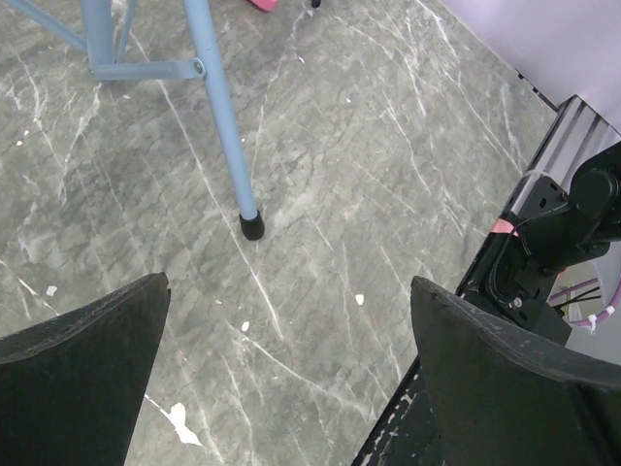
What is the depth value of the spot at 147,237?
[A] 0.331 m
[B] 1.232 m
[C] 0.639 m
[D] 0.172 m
A

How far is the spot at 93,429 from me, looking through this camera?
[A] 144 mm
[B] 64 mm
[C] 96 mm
C

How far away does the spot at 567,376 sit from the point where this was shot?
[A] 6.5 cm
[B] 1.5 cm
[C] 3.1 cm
A

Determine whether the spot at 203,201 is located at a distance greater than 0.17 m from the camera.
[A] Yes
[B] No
A

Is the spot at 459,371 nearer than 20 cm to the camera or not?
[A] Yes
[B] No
A

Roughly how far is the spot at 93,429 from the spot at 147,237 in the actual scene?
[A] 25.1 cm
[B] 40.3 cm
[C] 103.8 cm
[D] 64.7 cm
A

